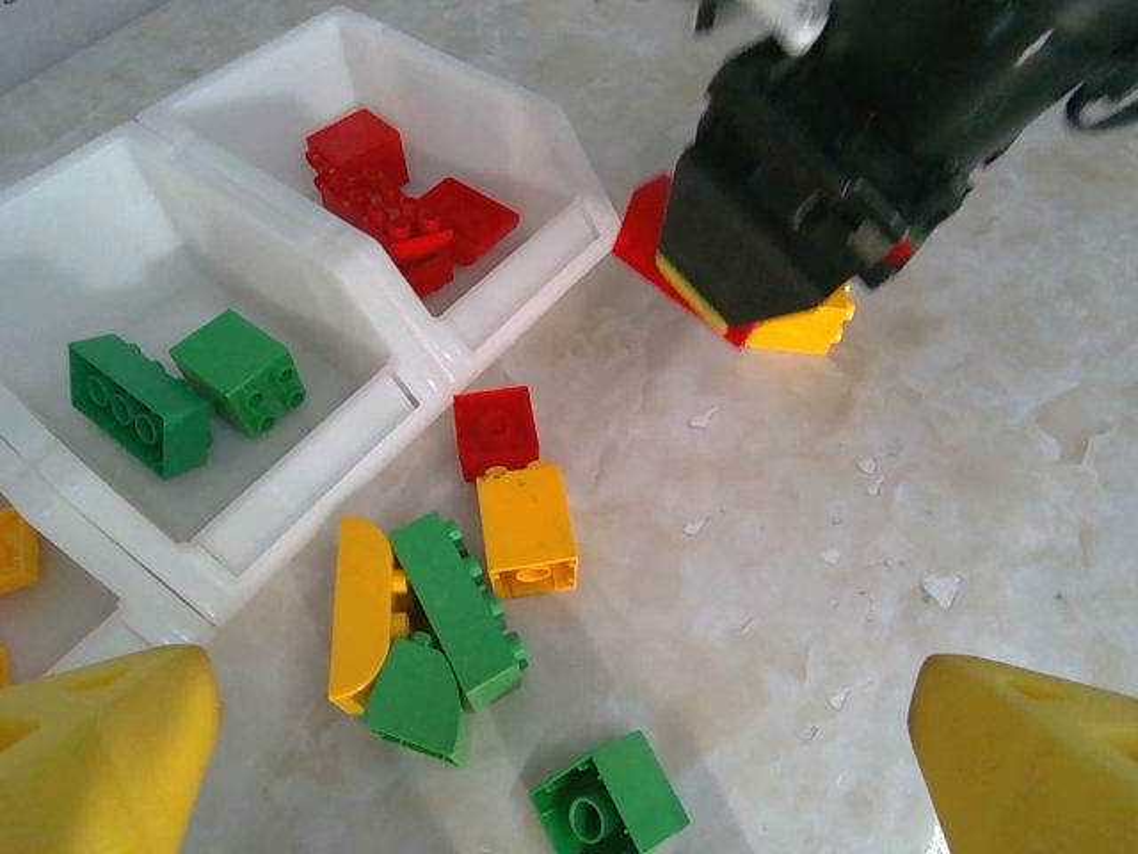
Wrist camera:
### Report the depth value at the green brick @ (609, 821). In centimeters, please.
20.7 cm

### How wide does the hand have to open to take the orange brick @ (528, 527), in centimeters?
3.2 cm

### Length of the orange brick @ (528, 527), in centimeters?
4.8 cm

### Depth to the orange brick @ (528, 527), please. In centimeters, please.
25.1 cm

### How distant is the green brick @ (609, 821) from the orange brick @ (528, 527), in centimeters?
9.6 cm

